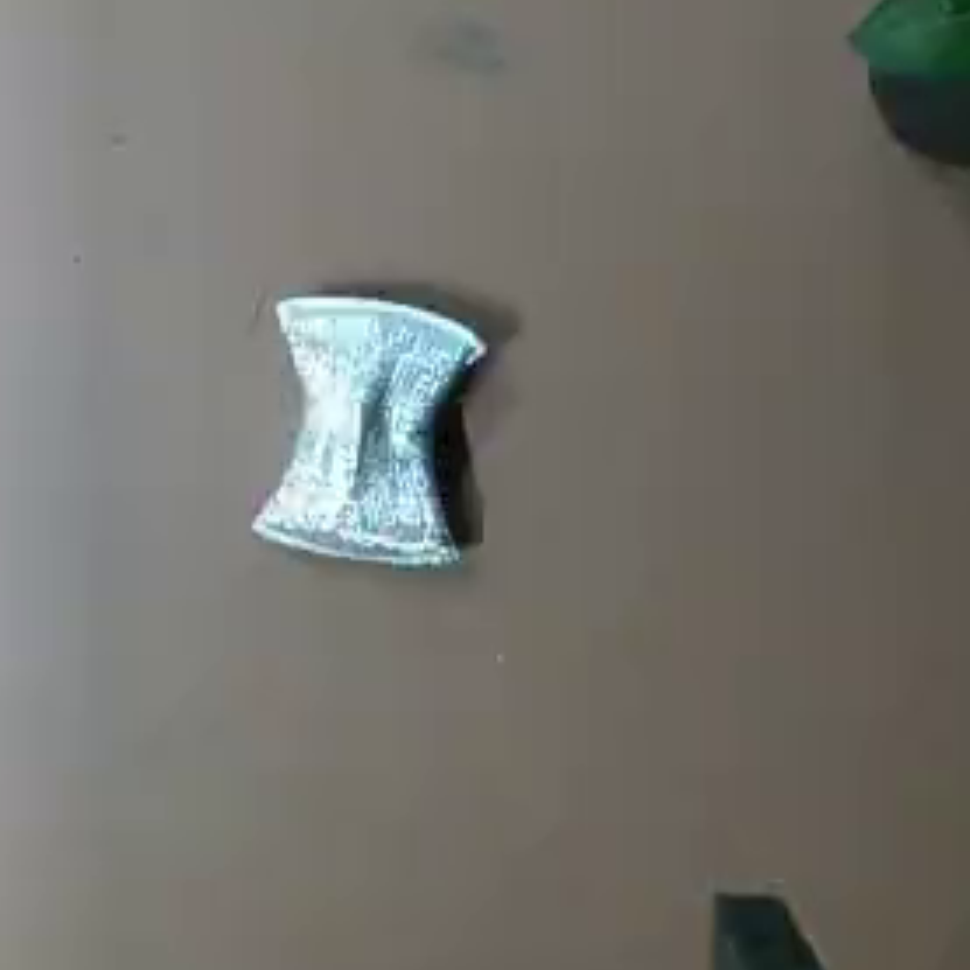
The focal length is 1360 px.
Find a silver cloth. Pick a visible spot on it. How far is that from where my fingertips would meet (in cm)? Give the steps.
Where the fingertips would meet: at (322, 911), depth ≈ 15.6 cm
Silver cloth: at (379, 362), depth ≈ 61.7 cm
Forward = object depth − fingertip depth = 61.7 − 15.6 = 46.1 cm
Right of the fingertips ≈ 0.1 cm
Down from the fingertips ≈ -8.8 cm
Distance = √(forward² + right² + down²) = √(46.1² + 0.1² + (-8.8)²) = 46.9 cm
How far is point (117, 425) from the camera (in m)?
0.63
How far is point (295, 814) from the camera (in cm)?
65.5
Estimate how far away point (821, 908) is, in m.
0.66
